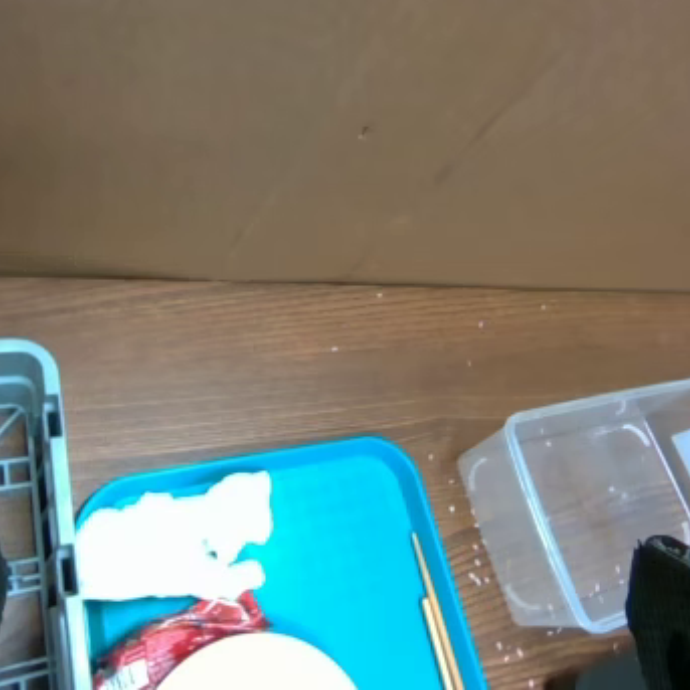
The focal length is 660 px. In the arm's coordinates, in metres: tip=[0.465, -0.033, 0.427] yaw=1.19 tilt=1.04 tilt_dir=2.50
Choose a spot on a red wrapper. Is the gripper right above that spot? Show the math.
Red wrapper: pixel (212, 616)
Spot straight below the gripper: (68, 666)
Gap right in the image ~ 0.100 m
Gap up in the image ~ 0.040 m
Image right, in the arm's axes = (cos(yaw), sin(yaw)) = (cos(1.19), sin(1.19)) = (0.372, 0.928)
Image up, in the arm's axes = (-sin(yaw), cos(yaw)) = (-0.928, 0.372)
Move = gap right * image right + gap up * image up = 0.100 * (0.372, 0.928) + 0.040 * (-0.928, 0.372) = (0.000, 0.108) m
New position = tip + move = (0.465, -0.033) + (0.000, 0.108) = (0.465, 0.075) m
Length of the move = sqrt(0.000**2 + 0.108**2) = 0.108 m
Lined up (within 0.02 m)? 0.108 >= 0.02, so no
